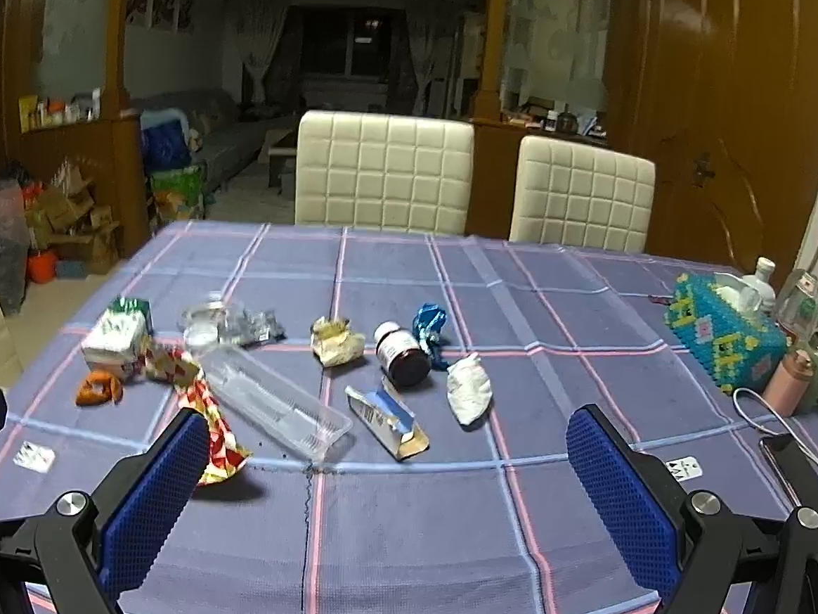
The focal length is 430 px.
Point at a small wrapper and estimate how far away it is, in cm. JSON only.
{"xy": [336, 346], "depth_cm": 44.6}
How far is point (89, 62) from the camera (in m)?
1.94
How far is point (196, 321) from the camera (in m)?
0.50
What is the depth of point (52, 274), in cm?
200.2
